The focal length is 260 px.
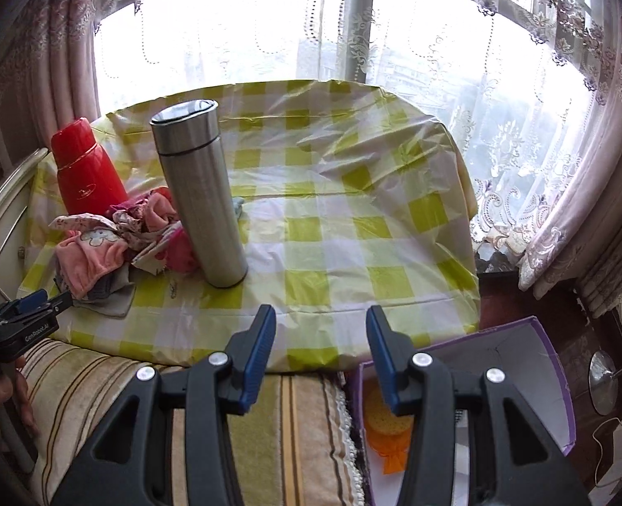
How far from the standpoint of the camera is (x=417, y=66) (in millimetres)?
579

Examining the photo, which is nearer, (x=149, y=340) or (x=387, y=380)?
(x=387, y=380)

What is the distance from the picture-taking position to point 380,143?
17.99 inches

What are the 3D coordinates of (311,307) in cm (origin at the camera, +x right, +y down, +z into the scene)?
(0.0, 6.9, 32.2)

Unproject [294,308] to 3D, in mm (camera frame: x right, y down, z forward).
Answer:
(-21, 70, 318)

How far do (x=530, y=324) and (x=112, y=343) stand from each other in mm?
636

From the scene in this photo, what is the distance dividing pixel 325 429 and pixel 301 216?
13.18 inches

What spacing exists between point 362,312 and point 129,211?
37.9 centimetres

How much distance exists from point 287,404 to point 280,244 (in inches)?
9.55

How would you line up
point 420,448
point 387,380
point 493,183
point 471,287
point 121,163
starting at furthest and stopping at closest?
point 493,183 → point 121,163 → point 471,287 → point 387,380 → point 420,448

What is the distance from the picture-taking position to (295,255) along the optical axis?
0.381 m

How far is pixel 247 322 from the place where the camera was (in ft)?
0.996

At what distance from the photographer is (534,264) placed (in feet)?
2.908

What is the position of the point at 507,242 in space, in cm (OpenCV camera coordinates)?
(103.7, -4.9, 105.9)

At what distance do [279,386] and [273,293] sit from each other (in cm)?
12.8

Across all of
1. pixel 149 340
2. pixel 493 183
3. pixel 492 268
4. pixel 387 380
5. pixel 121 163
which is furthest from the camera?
pixel 492 268

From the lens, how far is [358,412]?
0.723 feet

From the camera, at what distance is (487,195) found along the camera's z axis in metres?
0.820

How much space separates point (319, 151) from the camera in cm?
55.6

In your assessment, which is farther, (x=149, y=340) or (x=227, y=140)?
(x=227, y=140)

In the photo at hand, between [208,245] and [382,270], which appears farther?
[382,270]

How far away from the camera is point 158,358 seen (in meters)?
0.261

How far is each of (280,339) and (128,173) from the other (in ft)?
1.899
